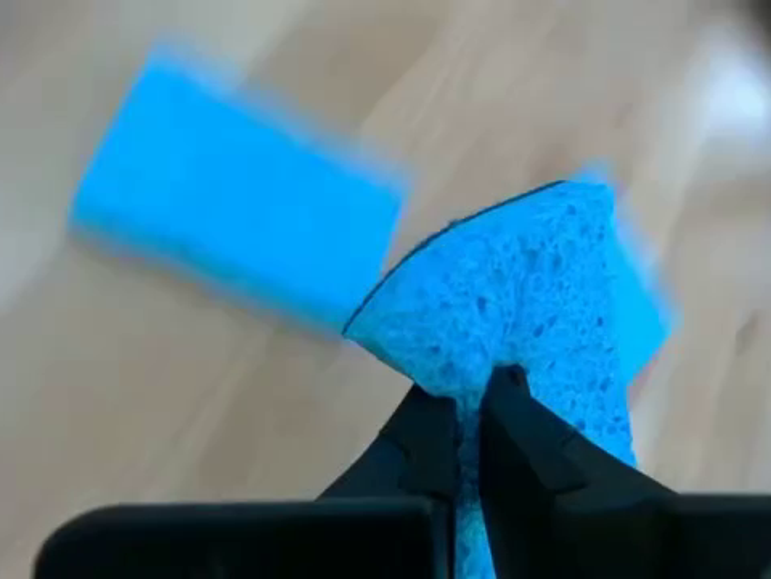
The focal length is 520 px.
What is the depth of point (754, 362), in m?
0.348
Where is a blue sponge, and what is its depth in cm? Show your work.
Location: (214, 192)
Endpoints: (205, 278), (283, 122)
Size in pixels = √((283 - 205)² + (278 - 122)²) = 174 px
Real size ≈ 6.0 cm
Distance = focal length × real size / size in pixels = 520 × 6.0 / 174 = 17.9 cm
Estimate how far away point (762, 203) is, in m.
0.377
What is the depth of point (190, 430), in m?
0.169
